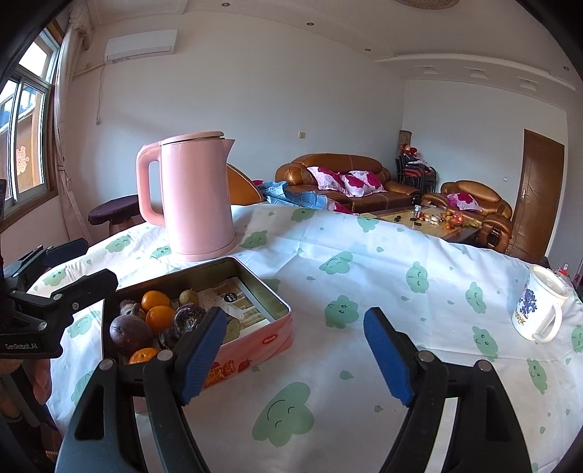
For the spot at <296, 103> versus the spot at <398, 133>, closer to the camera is the spot at <296, 103>.
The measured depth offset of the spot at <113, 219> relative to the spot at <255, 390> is four feet.
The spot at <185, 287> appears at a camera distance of one foot.
